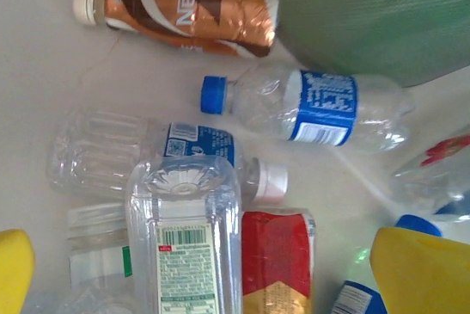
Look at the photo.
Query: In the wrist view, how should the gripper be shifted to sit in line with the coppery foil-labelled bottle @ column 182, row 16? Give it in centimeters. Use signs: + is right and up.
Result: [-1.3, 3.3]
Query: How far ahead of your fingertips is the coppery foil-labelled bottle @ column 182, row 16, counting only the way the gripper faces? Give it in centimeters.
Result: 19.1
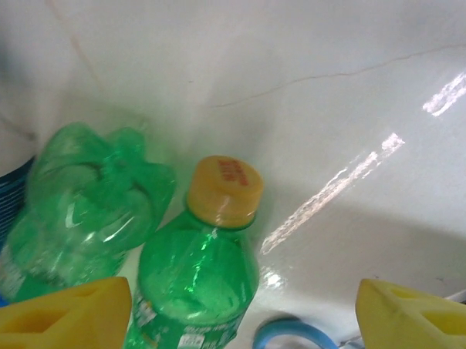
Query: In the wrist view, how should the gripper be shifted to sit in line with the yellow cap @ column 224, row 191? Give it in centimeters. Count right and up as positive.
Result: [-0.7, 1.8]
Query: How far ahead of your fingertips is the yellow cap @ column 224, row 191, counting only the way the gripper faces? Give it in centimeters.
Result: 3.3
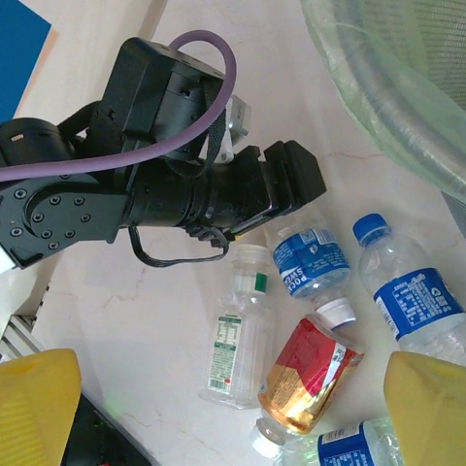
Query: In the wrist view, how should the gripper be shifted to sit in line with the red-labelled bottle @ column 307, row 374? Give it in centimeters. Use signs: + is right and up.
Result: [6.5, -17.9]
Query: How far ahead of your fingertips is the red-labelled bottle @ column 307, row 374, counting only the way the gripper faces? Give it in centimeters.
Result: 16.5
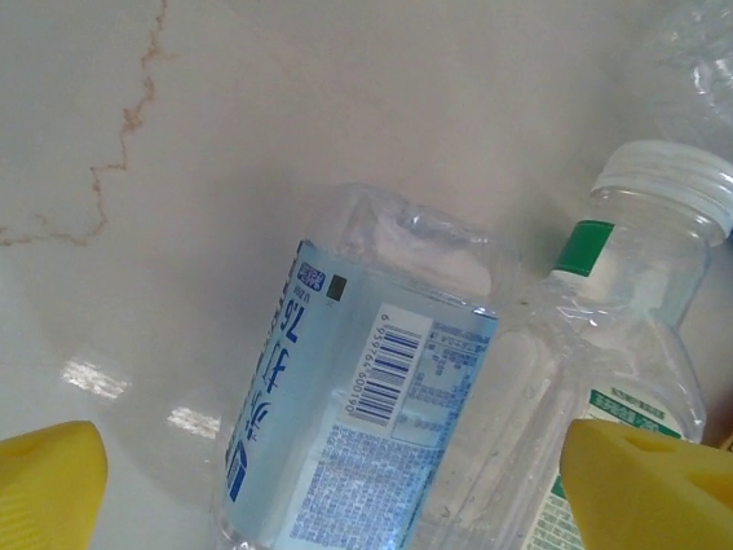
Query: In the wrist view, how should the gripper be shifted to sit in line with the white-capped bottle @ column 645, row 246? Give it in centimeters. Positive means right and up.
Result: [10.0, 0.6]
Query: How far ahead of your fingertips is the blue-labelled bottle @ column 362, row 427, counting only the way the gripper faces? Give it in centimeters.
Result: 2.6
